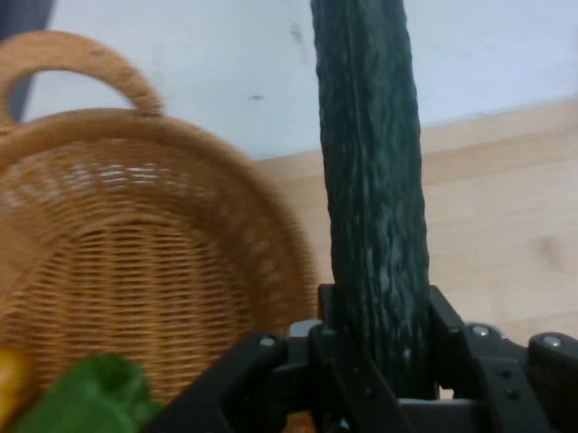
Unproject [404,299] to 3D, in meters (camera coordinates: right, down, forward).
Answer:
(0.032, 0.023, 0.151)

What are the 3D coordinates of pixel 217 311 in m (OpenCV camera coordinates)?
(-0.047, 0.062, 0.353)

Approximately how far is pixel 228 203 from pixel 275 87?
0.126m

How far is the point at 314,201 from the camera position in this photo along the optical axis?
1.226 feet

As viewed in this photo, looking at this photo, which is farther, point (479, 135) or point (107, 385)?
point (479, 135)

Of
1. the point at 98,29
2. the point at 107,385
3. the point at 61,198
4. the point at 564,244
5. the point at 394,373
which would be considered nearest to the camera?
the point at 394,373

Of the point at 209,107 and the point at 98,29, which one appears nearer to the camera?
the point at 209,107

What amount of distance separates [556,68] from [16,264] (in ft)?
1.325

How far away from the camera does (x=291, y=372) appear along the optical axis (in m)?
0.132

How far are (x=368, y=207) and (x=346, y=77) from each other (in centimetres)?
3.9

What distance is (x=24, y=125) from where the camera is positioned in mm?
330

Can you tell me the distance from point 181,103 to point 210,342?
0.640ft

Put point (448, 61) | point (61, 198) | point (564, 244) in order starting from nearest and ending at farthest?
point (564, 244)
point (61, 198)
point (448, 61)

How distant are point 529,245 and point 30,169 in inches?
12.53

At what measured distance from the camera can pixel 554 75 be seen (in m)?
0.397

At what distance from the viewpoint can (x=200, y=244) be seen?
37.0 cm

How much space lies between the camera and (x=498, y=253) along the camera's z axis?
0.345 metres

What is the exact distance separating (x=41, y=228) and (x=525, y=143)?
33.1cm

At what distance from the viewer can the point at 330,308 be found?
0.156 m

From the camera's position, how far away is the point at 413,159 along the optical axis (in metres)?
0.158

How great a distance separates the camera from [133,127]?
329mm

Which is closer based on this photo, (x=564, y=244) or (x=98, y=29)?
(x=564, y=244)

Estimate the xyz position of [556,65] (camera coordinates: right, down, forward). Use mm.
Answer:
(194, -110, 401)
